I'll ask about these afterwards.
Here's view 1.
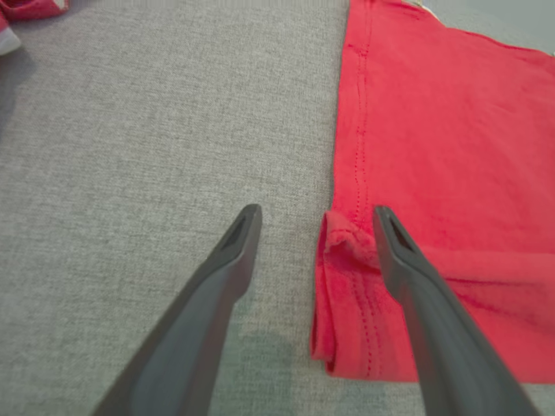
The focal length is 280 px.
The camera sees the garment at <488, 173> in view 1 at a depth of 15.4 centimetres.
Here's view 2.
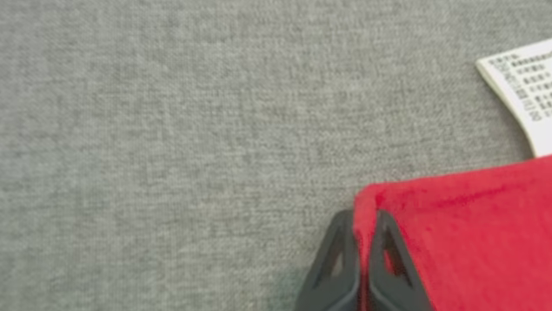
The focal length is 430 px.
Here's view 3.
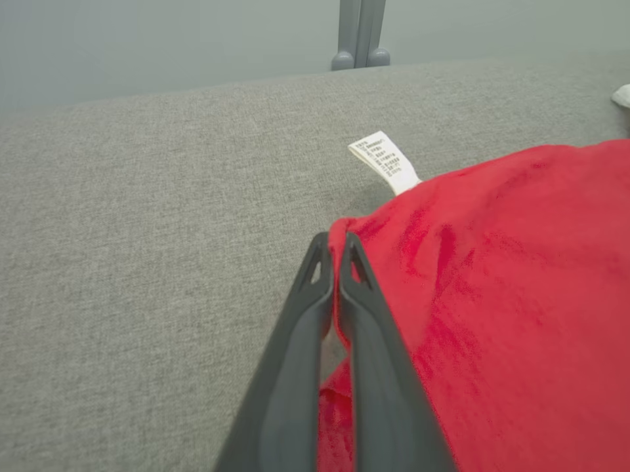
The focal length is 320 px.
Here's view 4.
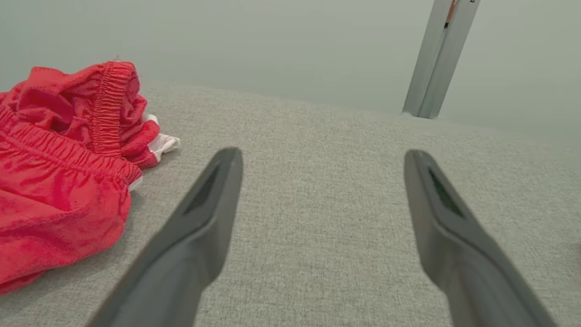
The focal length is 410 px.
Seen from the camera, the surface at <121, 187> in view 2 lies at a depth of 9.7 centimetres.
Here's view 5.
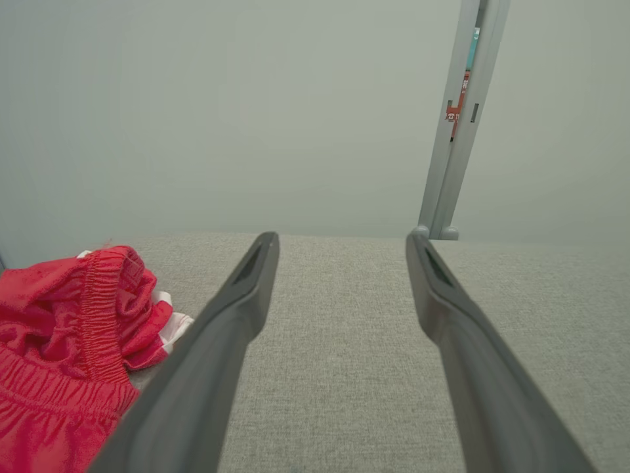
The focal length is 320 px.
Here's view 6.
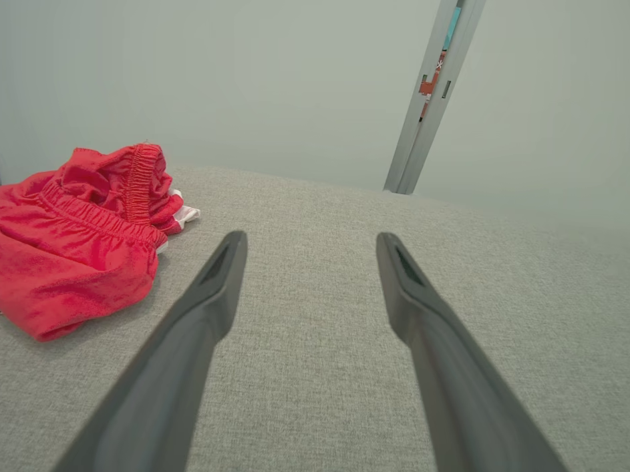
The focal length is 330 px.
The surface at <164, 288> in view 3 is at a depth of 14.4 centimetres.
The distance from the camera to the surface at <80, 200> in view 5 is 68.7 centimetres.
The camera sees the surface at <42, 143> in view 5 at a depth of 62.9 centimetres.
